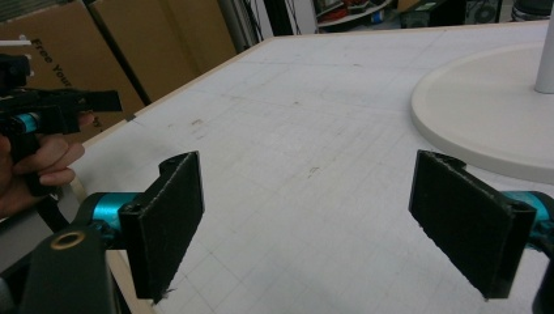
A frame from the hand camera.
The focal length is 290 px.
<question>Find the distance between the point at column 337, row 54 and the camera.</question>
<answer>The point at column 337, row 54 sits about 479 mm away.</answer>
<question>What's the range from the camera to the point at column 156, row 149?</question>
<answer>Roughly 397 mm from the viewpoint.</answer>
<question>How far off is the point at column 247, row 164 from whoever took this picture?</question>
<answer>Approximately 297 mm.</answer>
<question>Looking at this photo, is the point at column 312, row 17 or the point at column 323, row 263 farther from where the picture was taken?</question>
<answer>I think the point at column 312, row 17.</answer>
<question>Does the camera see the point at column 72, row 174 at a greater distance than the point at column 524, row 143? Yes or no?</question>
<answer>Yes</answer>
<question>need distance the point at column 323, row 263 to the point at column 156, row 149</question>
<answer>It comes to 303 mm.</answer>
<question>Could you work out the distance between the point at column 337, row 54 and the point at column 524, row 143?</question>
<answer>Estimated: 335 mm.</answer>
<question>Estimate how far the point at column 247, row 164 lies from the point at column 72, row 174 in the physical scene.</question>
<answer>About 212 mm, straight-line.</answer>
